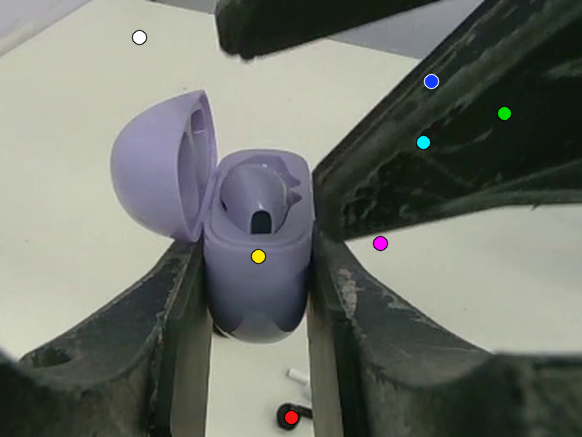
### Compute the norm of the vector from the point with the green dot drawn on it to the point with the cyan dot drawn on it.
Around 1.1 cm.

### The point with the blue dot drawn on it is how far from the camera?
Around 8.0 cm.

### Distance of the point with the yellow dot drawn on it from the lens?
Around 10.8 cm.

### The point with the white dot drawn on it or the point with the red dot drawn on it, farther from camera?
The point with the white dot drawn on it.

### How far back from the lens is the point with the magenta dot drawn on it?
Around 52.5 cm.

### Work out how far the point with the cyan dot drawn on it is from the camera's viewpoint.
Around 8.2 cm.

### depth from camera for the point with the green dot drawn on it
Around 8.2 cm.

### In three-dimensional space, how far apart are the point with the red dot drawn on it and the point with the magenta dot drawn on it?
Around 17.5 cm.

